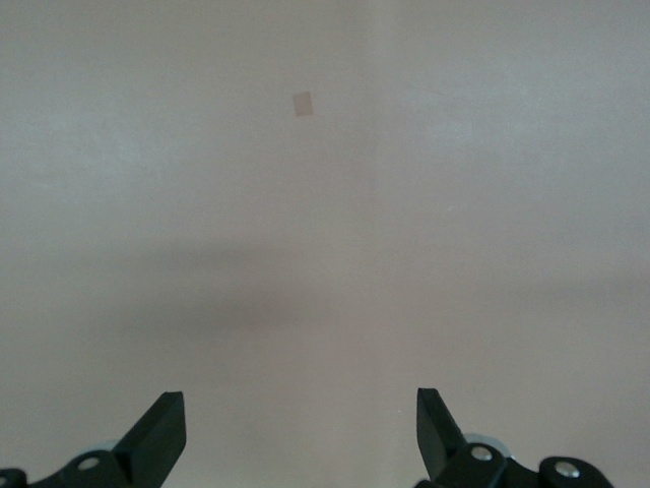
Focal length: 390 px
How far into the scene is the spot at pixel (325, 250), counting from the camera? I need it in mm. 561 mm
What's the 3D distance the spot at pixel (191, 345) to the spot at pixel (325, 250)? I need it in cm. 25.5 cm
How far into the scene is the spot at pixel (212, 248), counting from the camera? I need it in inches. 22.4 in
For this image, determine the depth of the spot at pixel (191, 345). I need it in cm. 60.1 cm
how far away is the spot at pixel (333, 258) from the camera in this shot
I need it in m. 0.563 m
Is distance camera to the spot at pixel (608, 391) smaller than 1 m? yes
